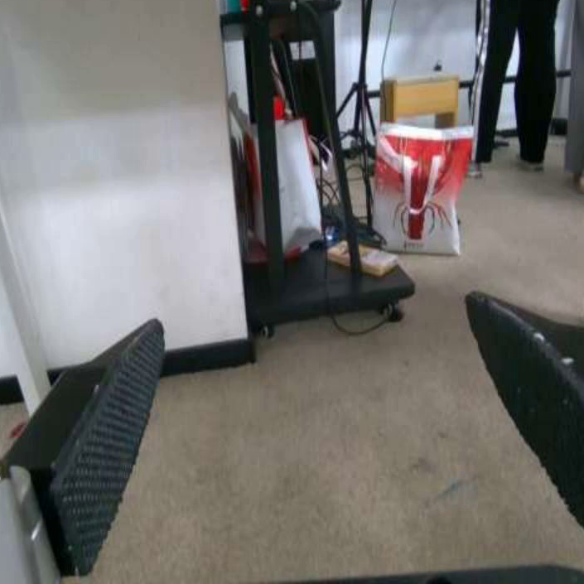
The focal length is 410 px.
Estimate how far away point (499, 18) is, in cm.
199.0
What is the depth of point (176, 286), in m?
0.871
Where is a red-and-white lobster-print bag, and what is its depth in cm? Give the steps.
Pixel: (421, 162)
Opposite edges: (373, 185), (459, 191)
Apparent span = sqrt((459 - 373)^2 + (191 - 185)^2) = 86 px
Physical span ≈ 26.8 cm
Distance = focal length * physical span / apparent span = 410 * 26.8 / 86 = 127.8 cm
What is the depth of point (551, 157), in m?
2.415
